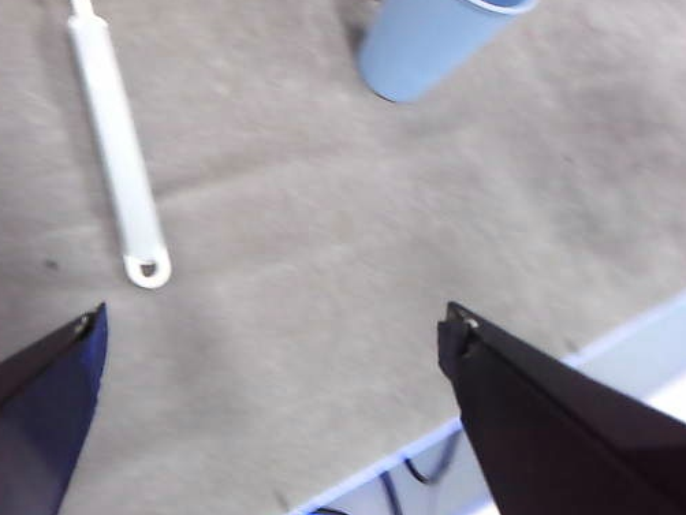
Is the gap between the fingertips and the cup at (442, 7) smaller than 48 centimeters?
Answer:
Yes.
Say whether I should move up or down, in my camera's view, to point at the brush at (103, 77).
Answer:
That's a move up.
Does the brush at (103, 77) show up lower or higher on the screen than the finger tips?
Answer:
In the picture, the brush at (103, 77) appears higher than the finger tips.
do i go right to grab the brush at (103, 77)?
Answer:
No.
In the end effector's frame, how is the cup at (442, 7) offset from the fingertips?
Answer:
It's 9.5 centimeters to the right, 5.1 centimeters up and 25.4 centimeters forward in the gripper's frame.
